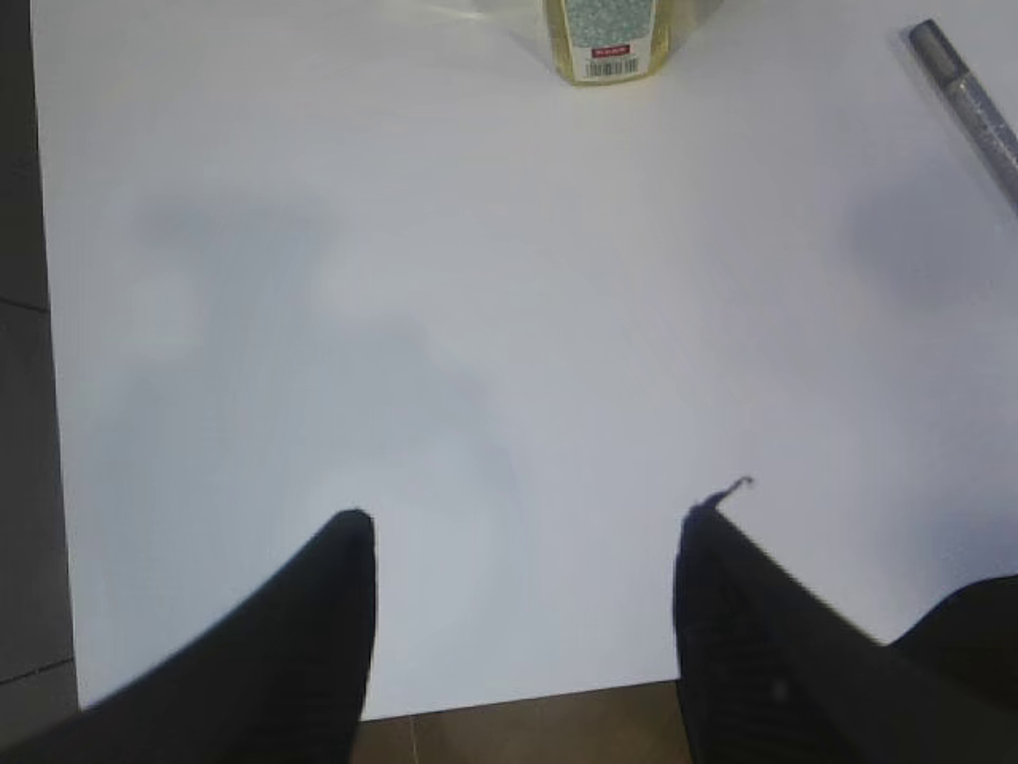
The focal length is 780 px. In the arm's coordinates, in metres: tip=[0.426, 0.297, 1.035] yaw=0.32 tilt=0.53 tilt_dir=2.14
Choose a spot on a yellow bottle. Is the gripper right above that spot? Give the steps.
Yellow bottle: at (606, 40)
Going straight down, the gripper lands at: (595, 502)
Gap right in the picture ~ 0.008 m
Gap up in the picture ~ 0.213 m
Picture right, in the arm's axes = (cos(yaw), sin(yaw)) = (cos(0.32), sin(0.32)) = (0.949, 0.315)
Picture up, in the arm's axes = (-sin(yaw), cos(yaw)) = (-0.315, 0.949)
Move = gap right * picture right + gap up * picture up = 0.008 * (0.949, 0.315) + 0.213 * (-0.315, 0.949) = (-0.060, 0.205) m
Target = tip + move = (0.426, 0.297) + (-0.060, 0.205) = (0.366, 0.502) m
Length of the move = sqrt((-0.060)**2 + 0.205**2) = 0.214 m
Lined up (within 0.02 m)? 0.214 >= 0.02, so no
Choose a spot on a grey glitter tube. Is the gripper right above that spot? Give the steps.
Grey glitter tube: at (991, 134)
Going straight down, the gripper lands at: (595, 502)
Gap right in the picture ~ 0.187 m
Gap up in the picture ~ 0.175 m
Picture right, in the arm's axes = (cos(yaw), sin(yaw)) = (cos(0.32), sin(0.32)) = (0.949, 0.315)
Picture up, in the arm's axes = (-sin(yaw), cos(yaw)) = (-0.315, 0.949)
Move = gap right * picture right + gap up * picture up = 0.187 * (0.949, 0.315) + 0.175 * (-0.315, 0.949) = (0.122, 0.225) m
Target = tip + move = (0.426, 0.297) + (0.122, 0.225) = (0.548, 0.522) m
Length of the move = sqrt(0.122**2 + 0.225**2) = 0.256 m
Lined up (within 0.02 m)? 0.256 >= 0.02, so no
